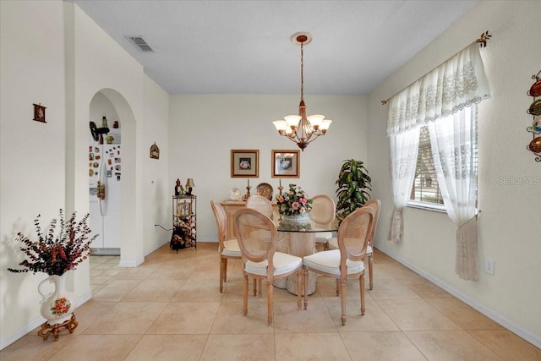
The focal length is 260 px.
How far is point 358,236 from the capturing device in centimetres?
225

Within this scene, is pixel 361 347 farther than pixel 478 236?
No

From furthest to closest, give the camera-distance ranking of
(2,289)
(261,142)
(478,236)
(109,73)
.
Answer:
(261,142), (109,73), (478,236), (2,289)

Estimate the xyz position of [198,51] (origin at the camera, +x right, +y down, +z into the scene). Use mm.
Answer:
(-921, -1648, 3287)

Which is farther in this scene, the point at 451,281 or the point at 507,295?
the point at 451,281

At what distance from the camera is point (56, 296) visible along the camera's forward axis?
2.01 meters

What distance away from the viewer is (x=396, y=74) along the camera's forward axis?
3.90m

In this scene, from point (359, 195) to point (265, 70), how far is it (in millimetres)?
2568

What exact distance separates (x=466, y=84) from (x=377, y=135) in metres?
2.18

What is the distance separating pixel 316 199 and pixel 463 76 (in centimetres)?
211

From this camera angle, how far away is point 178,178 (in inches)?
197

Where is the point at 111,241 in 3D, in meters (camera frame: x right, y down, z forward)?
(-2.50, 0.95, 4.05)

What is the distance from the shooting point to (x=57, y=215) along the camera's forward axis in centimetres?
232

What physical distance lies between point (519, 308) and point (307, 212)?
1874 millimetres

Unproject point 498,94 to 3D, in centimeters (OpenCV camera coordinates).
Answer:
(196, -74, 222)

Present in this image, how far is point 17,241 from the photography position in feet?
6.43

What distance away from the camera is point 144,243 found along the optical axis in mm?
4062

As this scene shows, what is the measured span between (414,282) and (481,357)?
1.30 meters

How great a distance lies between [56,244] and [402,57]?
433 centimetres

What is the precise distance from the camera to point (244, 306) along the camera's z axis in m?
2.34

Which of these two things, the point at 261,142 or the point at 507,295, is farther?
the point at 261,142

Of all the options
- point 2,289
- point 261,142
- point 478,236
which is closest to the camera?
point 2,289

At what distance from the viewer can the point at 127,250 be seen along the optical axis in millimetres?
3561
